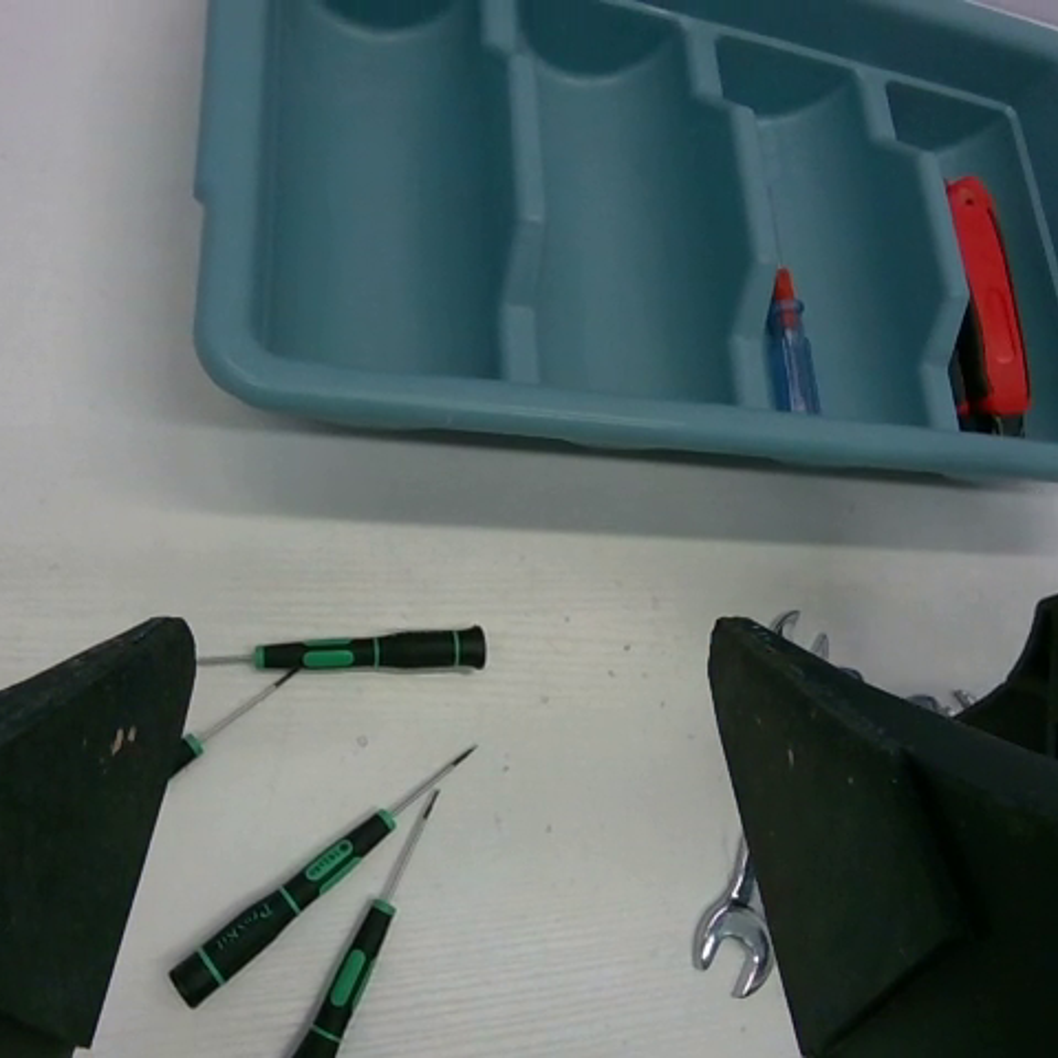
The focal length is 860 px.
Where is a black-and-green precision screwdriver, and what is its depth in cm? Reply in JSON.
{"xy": [247, 935], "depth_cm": 31.8}
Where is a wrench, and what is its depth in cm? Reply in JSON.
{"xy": [728, 920], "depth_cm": 38.9}
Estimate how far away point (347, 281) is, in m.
0.411
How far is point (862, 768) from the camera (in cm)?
9.1
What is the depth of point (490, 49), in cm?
42.2
